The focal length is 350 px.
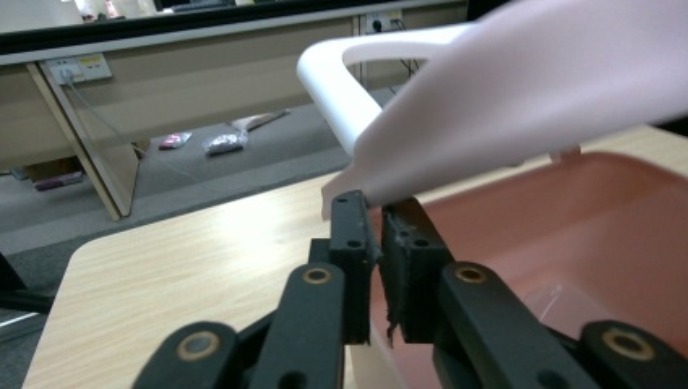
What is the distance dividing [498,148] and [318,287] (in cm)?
5.3

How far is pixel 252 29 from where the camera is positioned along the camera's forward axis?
4.558ft

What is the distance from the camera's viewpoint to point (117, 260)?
379mm

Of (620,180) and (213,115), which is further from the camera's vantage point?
(213,115)

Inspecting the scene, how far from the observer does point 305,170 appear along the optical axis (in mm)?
1778

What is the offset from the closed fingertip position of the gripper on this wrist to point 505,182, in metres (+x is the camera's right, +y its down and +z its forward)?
(0.093, -0.016, 0.109)

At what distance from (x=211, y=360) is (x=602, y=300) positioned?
1.082ft

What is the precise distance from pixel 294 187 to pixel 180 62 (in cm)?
116.3

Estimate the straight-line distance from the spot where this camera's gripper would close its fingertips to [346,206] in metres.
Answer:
0.019

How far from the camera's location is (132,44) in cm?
126.0

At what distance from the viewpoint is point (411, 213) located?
95mm

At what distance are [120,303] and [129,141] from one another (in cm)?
133.6

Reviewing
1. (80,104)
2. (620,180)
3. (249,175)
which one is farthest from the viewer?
(249,175)

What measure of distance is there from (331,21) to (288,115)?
1.013 m

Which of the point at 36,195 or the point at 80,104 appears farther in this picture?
the point at 36,195

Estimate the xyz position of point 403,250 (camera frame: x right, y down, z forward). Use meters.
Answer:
(0.013, 0.012, 0.079)

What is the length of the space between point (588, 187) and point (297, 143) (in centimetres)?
187.1

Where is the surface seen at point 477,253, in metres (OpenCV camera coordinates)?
(0.097, 0.042, 0.253)

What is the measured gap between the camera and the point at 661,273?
0.235 m

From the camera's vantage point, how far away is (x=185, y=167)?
1909 mm

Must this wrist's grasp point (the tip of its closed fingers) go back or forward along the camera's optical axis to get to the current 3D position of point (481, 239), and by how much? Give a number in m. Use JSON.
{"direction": "forward", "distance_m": 0.131}

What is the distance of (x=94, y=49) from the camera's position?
4.015ft

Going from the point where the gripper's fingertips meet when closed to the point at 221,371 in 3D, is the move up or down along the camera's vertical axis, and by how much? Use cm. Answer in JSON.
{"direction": "down", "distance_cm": 1.8}

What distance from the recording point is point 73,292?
1.132ft

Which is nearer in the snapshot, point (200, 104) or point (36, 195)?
point (200, 104)

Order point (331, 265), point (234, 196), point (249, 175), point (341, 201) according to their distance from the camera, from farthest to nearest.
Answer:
point (249, 175), point (234, 196), point (341, 201), point (331, 265)

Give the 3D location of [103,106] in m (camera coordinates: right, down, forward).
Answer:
(-0.916, -0.340, 1.330)
